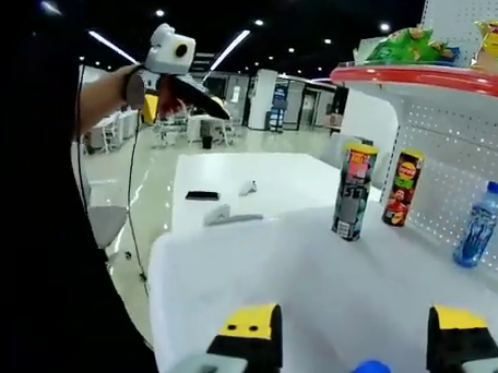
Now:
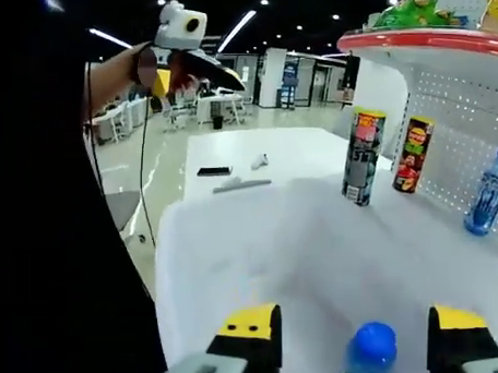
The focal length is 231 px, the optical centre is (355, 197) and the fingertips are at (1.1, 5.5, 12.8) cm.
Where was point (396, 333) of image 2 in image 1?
[392, 370]
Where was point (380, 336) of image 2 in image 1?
out of view
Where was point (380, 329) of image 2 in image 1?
[375, 367]
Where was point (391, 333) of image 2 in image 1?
[387, 370]
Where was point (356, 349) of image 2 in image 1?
out of view
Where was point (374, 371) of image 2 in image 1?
out of view
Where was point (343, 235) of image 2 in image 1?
[333, 270]
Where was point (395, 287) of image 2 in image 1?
[386, 318]
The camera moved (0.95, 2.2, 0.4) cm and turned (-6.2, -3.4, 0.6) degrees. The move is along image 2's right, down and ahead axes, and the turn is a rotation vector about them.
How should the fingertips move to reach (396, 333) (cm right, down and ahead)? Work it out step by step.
Match in image 1: (392, 370)
Lens distortion: too large to triangulate
Depth by eye ≈ 30.4 cm
Right of the camera ≈ 6.3 cm
Down from the camera ≈ 20.8 cm
From the fingertips = (right, down, depth) - fingertips = (6.3, 20.8, 30.4) - (1.1, 5.5, 12.8) = (5.2, 15.3, 17.6) cm
Between the fingers? no
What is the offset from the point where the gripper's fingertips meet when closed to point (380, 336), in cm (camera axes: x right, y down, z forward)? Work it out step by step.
Match in image 1: out of view, so can't triangulate
Depth by eye ≈ 19.6 cm
Right of the camera ≈ 2.4 cm
Down from the camera ≈ 13.7 cm
From the fingertips = (right, down, depth) - fingertips = (2.4, 13.7, 19.6) - (1.1, 5.5, 12.8) = (1.3, 8.2, 6.8) cm
Between the fingers? no
